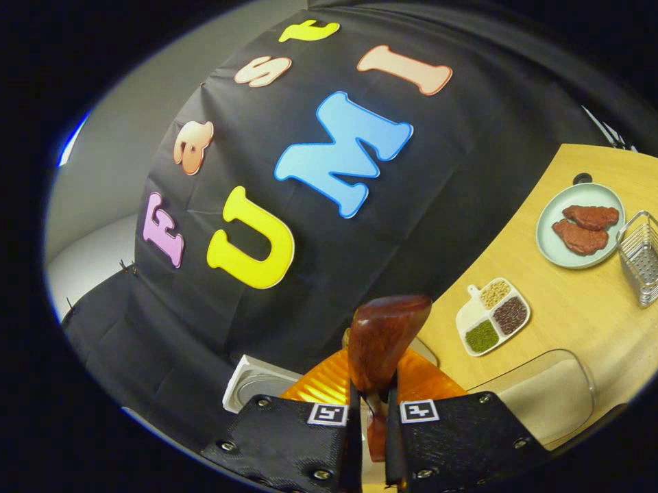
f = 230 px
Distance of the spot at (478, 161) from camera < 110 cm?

Yes

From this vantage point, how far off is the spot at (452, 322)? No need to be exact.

Roughly 44 cm from the viewpoint.

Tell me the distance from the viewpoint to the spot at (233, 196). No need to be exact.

Depth: 65 cm.

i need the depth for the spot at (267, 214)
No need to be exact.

Around 64 cm.

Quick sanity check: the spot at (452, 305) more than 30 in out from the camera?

No

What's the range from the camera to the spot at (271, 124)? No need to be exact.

Roughly 57 cm from the viewpoint.

